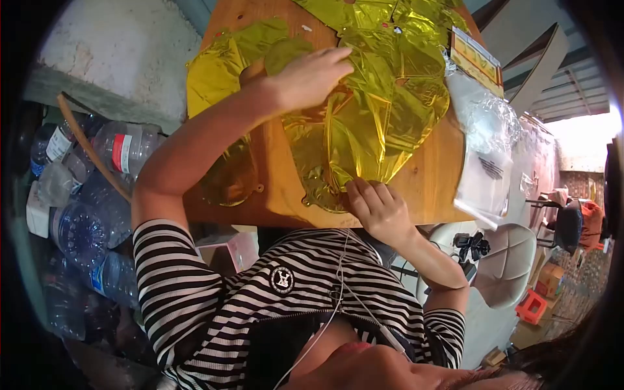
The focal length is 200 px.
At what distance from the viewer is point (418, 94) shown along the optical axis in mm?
346

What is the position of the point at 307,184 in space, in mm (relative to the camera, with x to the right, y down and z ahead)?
(-14, -7, 353)

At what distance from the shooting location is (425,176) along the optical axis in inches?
14.20

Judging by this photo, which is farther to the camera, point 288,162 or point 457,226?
point 457,226

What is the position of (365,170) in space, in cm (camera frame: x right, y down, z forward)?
(8.9, -3.1, 34.2)

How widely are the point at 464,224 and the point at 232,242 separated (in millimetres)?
1010

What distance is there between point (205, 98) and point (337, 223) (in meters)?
0.366

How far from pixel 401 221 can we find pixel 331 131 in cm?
19.0

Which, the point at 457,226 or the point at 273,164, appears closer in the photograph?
the point at 273,164

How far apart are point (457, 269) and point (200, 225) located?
4.387 ft

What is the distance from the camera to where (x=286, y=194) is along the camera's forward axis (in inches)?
14.00

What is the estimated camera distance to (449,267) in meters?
0.294

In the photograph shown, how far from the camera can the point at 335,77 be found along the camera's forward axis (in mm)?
251

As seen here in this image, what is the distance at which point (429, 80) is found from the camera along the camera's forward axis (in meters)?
0.336

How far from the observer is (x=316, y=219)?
13.98 inches

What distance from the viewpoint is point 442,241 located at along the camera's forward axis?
67.7 cm

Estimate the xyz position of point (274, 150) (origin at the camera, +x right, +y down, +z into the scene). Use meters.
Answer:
(-0.073, -0.068, 0.350)

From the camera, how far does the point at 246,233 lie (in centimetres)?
102.3

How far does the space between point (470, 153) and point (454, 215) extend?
0.146 meters

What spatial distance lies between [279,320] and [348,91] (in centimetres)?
37.3
